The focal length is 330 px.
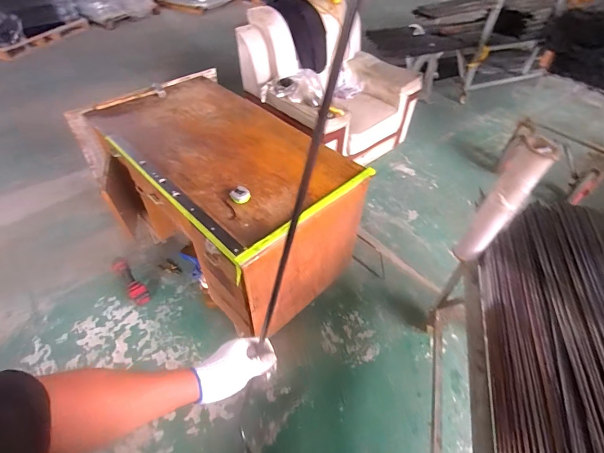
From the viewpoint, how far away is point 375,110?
253.1cm

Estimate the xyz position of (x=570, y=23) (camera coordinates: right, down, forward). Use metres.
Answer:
(1.311, -0.988, 1.609)

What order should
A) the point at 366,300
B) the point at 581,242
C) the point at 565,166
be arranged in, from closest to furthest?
the point at 581,242, the point at 366,300, the point at 565,166

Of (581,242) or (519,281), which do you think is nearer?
(519,281)

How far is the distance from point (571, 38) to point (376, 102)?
1.242 meters

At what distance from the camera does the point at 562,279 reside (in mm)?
1220

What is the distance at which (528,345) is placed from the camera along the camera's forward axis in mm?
1034

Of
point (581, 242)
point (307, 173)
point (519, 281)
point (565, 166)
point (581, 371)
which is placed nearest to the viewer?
point (307, 173)

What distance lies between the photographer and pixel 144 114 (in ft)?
5.284

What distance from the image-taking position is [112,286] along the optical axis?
1.763 metres

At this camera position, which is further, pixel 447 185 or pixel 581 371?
pixel 447 185

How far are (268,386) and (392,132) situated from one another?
2.039m

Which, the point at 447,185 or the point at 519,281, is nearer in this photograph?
the point at 519,281

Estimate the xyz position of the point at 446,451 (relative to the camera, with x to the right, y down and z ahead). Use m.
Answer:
(0.589, 0.916, 1.343)

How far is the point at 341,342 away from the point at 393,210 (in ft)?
3.573

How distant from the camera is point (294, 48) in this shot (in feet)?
8.158

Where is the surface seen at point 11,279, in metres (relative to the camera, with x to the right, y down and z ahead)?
(-1.716, 0.311, 1.952)

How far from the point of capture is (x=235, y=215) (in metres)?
1.124

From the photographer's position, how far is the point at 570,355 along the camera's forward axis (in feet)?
3.307

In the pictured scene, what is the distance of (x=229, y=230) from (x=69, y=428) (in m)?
0.738

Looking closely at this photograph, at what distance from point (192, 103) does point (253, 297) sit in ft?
3.621

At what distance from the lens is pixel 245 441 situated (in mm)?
1318

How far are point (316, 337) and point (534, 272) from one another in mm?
976
